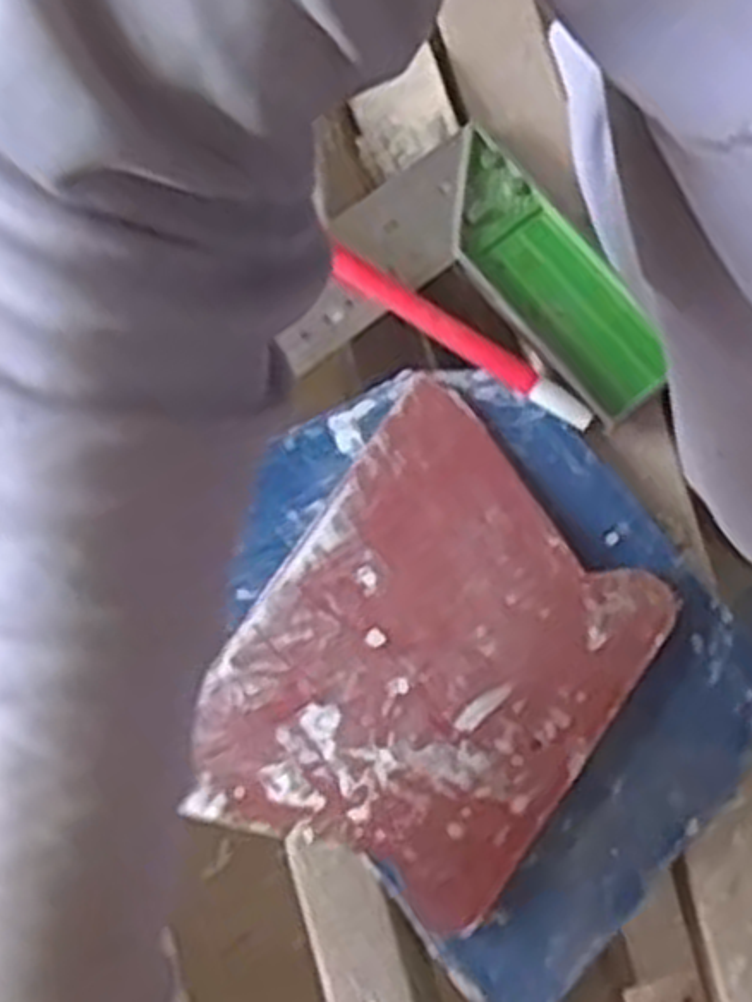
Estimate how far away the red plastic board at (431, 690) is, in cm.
46.0
